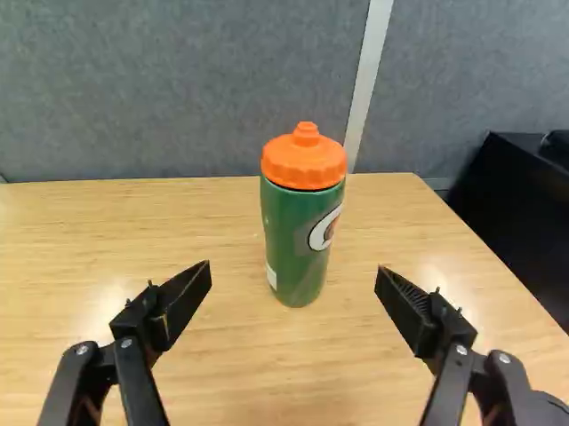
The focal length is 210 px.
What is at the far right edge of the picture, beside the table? A black object
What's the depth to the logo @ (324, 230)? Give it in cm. 19.2
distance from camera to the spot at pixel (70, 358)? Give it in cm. 9.3
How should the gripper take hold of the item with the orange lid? Gently, around its sides
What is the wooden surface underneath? A green bottle
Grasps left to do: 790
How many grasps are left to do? There are 790 grasps left to do.
